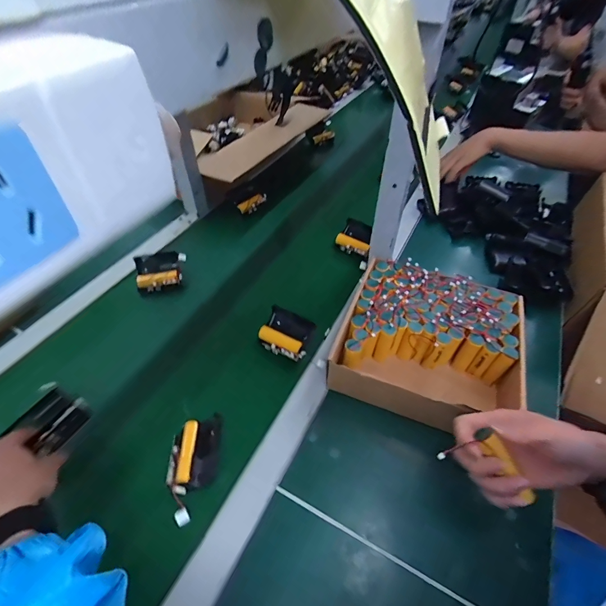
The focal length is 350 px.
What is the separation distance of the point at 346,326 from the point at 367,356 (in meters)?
0.075

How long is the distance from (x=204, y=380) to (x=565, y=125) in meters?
1.242

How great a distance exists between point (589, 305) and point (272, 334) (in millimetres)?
495

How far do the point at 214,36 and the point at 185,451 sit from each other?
0.412m

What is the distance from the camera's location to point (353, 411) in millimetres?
480

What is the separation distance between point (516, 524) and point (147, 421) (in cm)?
47.4

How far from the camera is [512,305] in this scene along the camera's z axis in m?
0.517

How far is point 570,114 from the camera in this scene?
39.31 inches

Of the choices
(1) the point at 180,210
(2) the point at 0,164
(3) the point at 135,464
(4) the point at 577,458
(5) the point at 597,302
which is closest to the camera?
(2) the point at 0,164

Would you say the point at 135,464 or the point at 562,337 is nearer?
the point at 135,464

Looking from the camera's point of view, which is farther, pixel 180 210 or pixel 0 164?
pixel 180 210

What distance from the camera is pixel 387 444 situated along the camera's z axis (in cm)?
45.0

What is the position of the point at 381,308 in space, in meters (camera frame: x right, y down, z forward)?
(0.115, 0.009, 0.504)

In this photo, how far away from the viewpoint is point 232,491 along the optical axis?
45.5cm

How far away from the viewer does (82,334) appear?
60.9 cm

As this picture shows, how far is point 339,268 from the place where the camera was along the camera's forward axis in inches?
28.20

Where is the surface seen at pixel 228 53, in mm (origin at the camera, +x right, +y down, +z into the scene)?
(-37, -125, 173)

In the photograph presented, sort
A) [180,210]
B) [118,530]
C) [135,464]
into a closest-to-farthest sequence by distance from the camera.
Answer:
[118,530] → [135,464] → [180,210]

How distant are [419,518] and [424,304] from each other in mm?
276

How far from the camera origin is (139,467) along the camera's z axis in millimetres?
454

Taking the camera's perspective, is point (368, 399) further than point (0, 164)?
Yes

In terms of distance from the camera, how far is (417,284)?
53.5 cm

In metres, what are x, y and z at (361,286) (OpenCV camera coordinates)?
(0.090, -0.026, 0.535)
